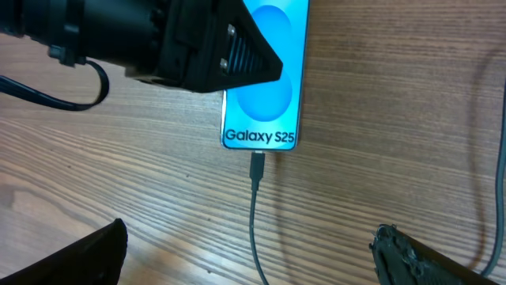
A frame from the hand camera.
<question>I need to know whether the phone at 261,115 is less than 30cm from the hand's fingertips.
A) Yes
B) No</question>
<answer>A</answer>
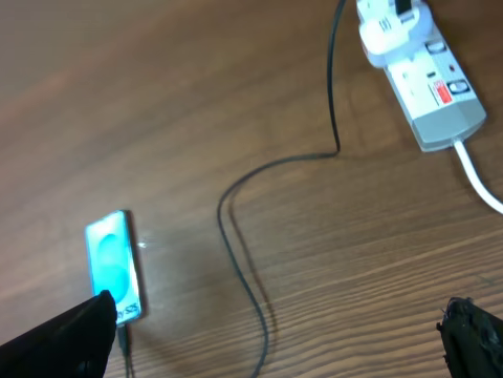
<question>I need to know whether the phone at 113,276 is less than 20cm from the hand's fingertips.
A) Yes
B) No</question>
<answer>B</answer>
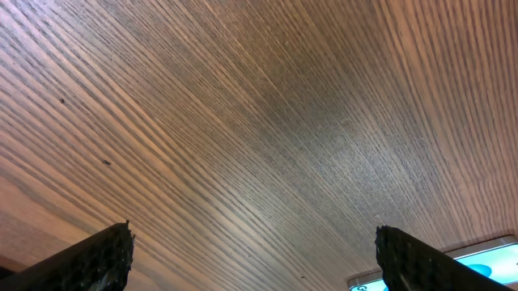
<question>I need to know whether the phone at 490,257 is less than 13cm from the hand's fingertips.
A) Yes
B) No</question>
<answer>B</answer>
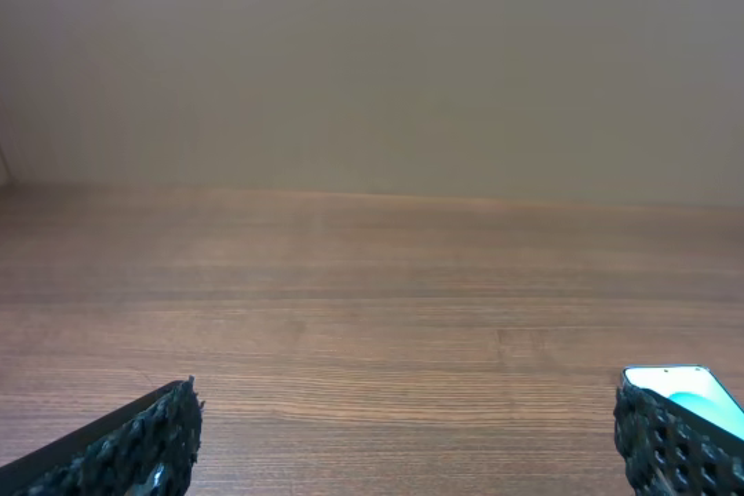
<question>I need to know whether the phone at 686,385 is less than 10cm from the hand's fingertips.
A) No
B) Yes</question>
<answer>A</answer>
